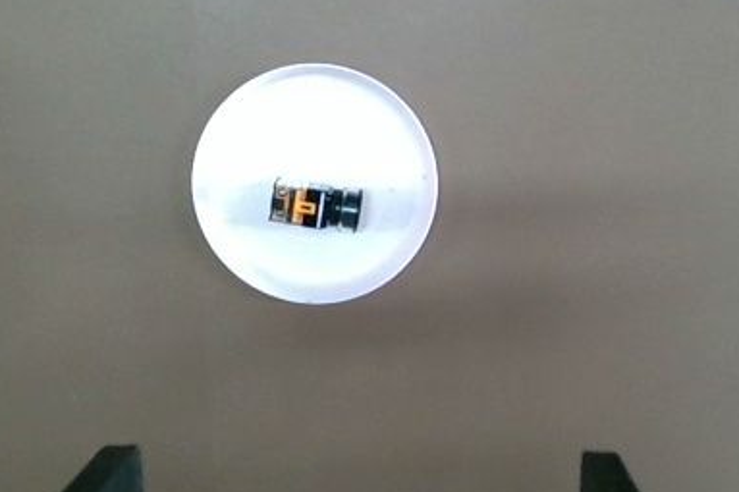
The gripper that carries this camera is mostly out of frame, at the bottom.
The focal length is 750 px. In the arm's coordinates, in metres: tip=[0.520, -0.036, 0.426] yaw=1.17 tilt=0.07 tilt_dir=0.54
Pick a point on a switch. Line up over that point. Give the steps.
Switch: at (313, 205)
Going straight down, the gripper lands at: (367, 190)
Error right in the picture ≈ -0.040 m
Error up in the picture ≈ -0.006 m
Picture right, in the arm's axes = (cos(yaw), sin(yaw)) = (cos(1.17), sin(1.17)) = (0.390, 0.921)
Picture up, in the arm's axes = (-sin(yaw), cos(yaw)) = (-0.921, 0.390)
Move = error right × picture right + error up × picture up = -0.040 × (0.390, 0.921) + (-0.006) × (-0.921, 0.390) = (-0.010, -0.039) m
Goal = tip + move = (0.520, -0.036) + (-0.010, -0.039) = (0.510, -0.075) m
Distance to move = √((-0.010)² + (-0.039)²) = 0.040 m
Lined up before the move (within 0.02 m)? 0.040 ≥ 0.02, so no
